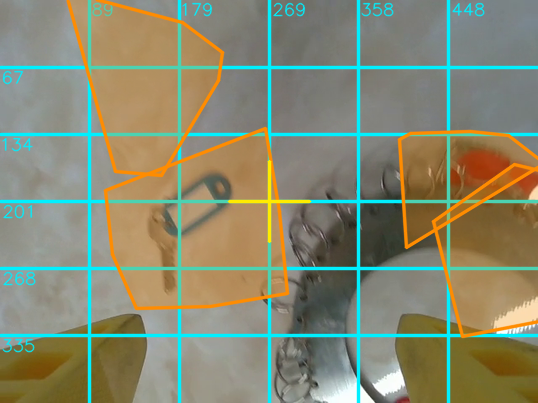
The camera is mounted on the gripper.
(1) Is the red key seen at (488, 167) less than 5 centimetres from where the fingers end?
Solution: No.
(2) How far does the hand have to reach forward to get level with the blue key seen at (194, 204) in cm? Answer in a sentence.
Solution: In the gripper's forward direction, the gap from the tips to the blue key seen at (194, 204) measures 10.4 centimetres.
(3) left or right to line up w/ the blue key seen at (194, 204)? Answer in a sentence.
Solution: In the photo, the blue key seen at (194, 204) is found to the left of the gripper.
